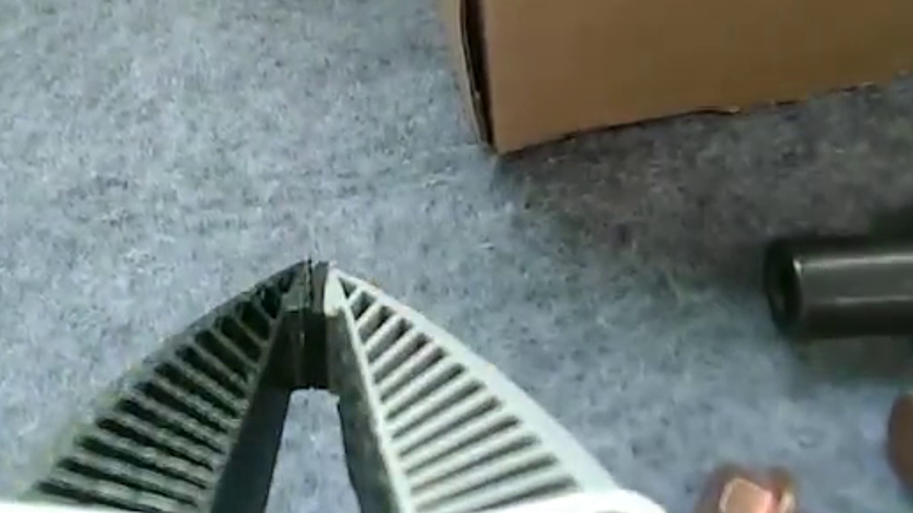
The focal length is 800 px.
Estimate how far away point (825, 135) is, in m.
0.155
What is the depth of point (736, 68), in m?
0.147
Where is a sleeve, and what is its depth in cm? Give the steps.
Location: (850, 287)
Edge pixels: (840, 237), (844, 336)
Size in pixels = √((844 - 840)² + (336 - 237)²) = 99 px
True size ≈ 1.6 cm
Distance from the camera = focal length × true size / size in pixels = 800 × 1.6 / 99 = 12.9 cm
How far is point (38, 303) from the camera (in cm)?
17.5
